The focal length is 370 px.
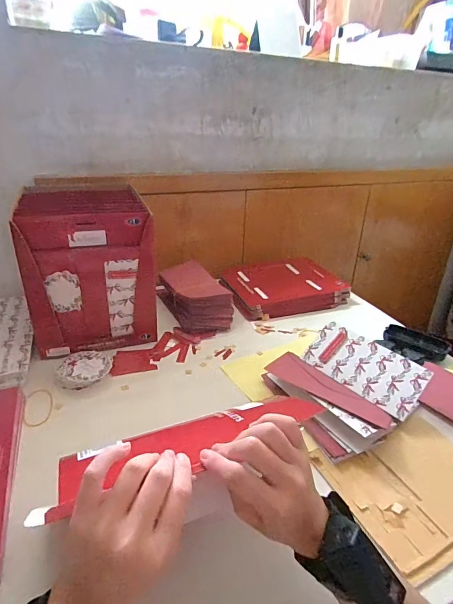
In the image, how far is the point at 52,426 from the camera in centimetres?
50.8

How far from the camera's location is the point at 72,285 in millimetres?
593

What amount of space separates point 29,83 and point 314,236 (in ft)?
2.44

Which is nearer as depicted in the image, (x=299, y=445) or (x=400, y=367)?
(x=299, y=445)

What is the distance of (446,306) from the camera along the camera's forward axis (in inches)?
56.72

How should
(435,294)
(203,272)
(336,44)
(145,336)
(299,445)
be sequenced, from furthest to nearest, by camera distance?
(435,294)
(336,44)
(203,272)
(145,336)
(299,445)

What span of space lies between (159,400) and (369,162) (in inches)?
35.36

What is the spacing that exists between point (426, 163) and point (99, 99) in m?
0.99

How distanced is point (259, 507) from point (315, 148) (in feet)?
3.04

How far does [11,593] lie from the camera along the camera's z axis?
0.34 meters

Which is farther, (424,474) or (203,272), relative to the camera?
(203,272)

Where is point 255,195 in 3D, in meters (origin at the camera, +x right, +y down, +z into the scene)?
(0.072, -0.267, 0.935)

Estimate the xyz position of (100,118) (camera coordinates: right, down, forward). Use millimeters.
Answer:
(-252, -368, 743)

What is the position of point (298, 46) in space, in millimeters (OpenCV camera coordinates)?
(228, -810, 1177)

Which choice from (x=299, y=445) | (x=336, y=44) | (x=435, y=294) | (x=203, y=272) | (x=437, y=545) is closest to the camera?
(x=299, y=445)

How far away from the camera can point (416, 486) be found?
0.44 m

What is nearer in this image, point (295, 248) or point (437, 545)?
point (437, 545)

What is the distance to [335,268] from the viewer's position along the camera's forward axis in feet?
3.63

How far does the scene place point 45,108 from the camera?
702mm

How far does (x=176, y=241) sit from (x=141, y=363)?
36.3 centimetres

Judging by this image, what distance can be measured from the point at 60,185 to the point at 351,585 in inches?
29.24

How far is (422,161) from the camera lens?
3.850 feet

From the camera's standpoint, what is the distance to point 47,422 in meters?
0.51
